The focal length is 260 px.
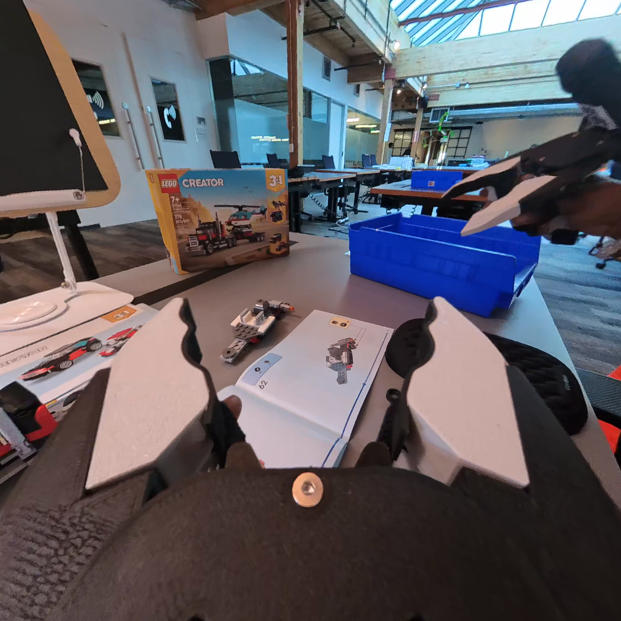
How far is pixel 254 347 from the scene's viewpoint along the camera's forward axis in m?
0.33

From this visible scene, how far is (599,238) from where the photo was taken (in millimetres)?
3367

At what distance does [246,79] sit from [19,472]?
6452 millimetres

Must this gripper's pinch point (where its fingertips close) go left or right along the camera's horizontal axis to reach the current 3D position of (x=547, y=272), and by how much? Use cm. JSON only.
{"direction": "right", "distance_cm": 235.1}

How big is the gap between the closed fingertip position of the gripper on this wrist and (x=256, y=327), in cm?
20.1

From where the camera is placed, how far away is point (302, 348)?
1.074 ft

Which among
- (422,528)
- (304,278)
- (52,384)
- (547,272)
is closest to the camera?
(422,528)

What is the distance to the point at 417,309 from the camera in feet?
1.38

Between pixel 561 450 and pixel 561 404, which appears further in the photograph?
pixel 561 404

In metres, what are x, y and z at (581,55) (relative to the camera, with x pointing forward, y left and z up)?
(0.221, -0.229, 0.216)

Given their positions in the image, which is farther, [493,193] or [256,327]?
[493,193]

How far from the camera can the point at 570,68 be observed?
0.23 m

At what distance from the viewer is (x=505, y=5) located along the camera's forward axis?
4.50 m

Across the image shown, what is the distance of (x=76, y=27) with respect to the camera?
3170 millimetres

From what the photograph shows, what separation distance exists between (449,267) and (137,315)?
0.47 metres

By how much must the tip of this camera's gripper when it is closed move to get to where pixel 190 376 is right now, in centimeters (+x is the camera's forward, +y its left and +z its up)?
(-6.6, 3.5, -2.9)

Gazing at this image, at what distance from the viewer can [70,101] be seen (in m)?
0.36

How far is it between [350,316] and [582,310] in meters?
2.44

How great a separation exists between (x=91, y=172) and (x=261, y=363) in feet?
1.25

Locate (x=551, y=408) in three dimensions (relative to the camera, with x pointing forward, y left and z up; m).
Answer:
(0.228, -0.211, -0.086)

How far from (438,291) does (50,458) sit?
43.7 centimetres

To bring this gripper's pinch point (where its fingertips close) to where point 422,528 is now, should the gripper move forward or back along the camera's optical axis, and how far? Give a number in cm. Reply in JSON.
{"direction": "back", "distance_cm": 9.9}

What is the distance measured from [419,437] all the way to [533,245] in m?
0.54

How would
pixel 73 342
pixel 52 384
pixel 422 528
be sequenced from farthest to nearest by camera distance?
1. pixel 73 342
2. pixel 52 384
3. pixel 422 528

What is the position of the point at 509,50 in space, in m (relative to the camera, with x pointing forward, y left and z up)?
(4.959, -3.789, 4.953)

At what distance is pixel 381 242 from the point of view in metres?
0.44
